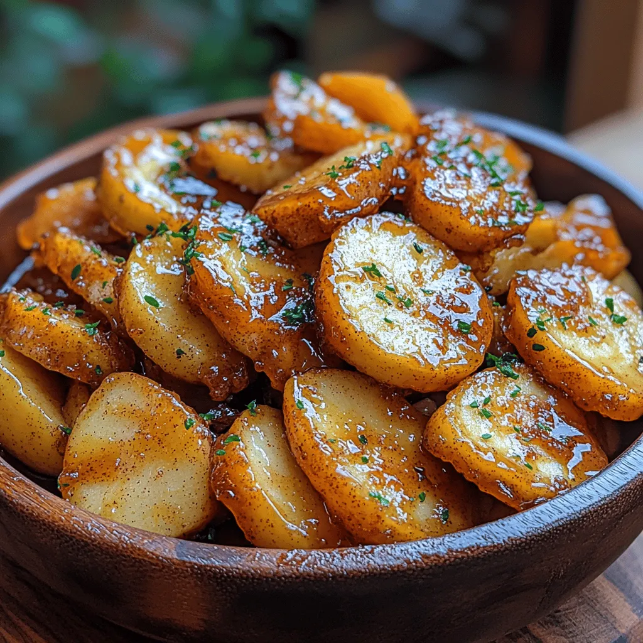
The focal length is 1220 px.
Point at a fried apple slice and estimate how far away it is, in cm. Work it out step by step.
Position in the image: (372, 459)
Endpoints: (291, 378), (448, 532)
Size in the image = √((448 − 291)² + (532 − 378)²) = 220 px
True size ≈ 5.6 cm
Depth = focal length × true size ÷ size in the image = 1220 × 5.6 ÷ 220 = 31.1 cm
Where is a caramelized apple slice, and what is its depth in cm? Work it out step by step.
Position in the image: (513, 436)
Endpoints: (437, 409), (603, 466)
Size in the image = √((603 − 437)² + (466 − 409)²) = 176 px
True size ≈ 4.6 cm
Depth = focal length × true size ÷ size in the image = 1220 × 4.6 ÷ 176 = 31.9 cm
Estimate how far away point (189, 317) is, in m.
0.333
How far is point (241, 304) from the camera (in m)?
0.320
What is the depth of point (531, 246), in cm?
36.6
